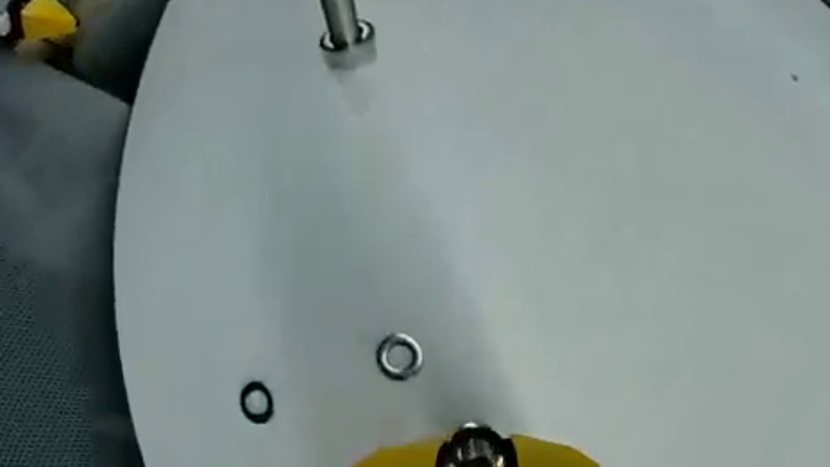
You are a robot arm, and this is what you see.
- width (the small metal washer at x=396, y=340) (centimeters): 1.9
